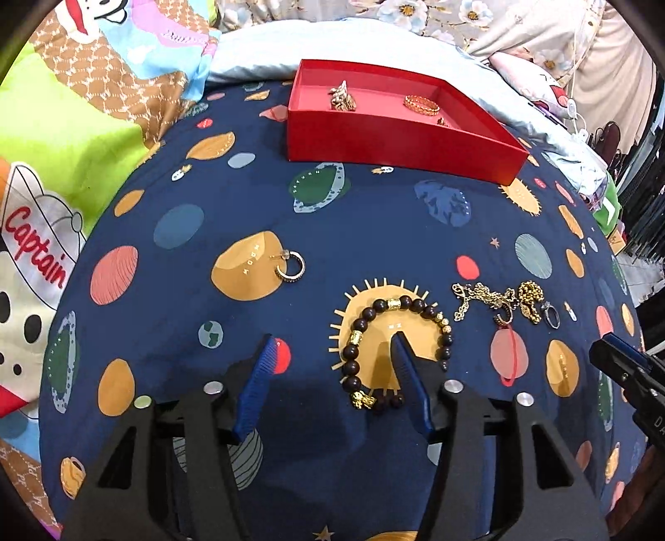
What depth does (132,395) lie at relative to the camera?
9.5 cm

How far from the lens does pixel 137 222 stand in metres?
0.157

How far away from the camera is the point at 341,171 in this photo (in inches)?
7.96

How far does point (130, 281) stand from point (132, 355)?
51mm

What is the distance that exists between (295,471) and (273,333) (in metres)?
0.072

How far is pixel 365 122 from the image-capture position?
17.4 cm

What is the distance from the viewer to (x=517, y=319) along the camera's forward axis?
145 mm

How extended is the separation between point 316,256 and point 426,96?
38.4cm

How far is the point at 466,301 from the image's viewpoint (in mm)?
149

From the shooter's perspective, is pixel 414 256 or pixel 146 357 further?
pixel 414 256

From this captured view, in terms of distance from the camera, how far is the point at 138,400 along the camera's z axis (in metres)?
0.060

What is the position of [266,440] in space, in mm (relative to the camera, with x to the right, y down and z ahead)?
(-31, 80, 98)

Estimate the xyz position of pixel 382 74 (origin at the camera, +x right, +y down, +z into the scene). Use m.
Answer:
(0.079, -0.311, 0.314)

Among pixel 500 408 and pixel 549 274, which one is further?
pixel 549 274

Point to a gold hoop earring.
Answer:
(290, 268)

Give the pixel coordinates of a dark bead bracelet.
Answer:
(395,349)

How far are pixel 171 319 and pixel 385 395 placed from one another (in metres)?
0.123

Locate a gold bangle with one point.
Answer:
(422, 104)

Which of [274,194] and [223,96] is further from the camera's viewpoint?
[223,96]

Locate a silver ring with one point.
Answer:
(550,313)

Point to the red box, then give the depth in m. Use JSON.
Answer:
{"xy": [395, 137], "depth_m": 0.186}

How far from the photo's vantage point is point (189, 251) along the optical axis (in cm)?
14.8
